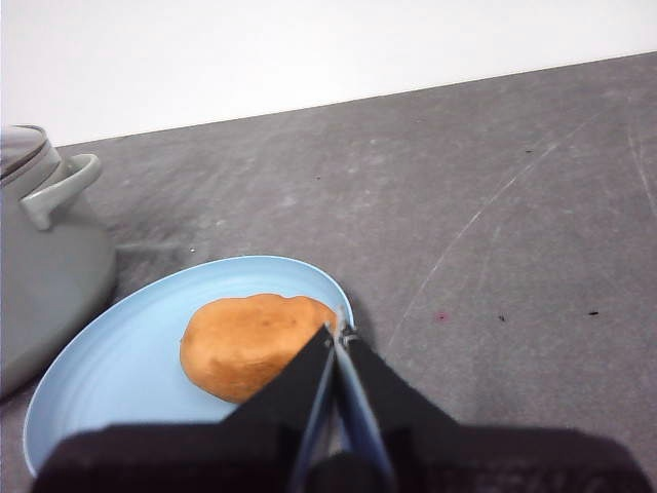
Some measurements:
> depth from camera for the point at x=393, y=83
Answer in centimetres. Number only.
72.6
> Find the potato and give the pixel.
x=252, y=345
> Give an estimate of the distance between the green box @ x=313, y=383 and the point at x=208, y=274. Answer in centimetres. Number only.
Not visible.
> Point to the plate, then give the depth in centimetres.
x=113, y=359, 32.2 centimeters
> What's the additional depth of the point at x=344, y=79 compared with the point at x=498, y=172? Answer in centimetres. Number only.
28.7
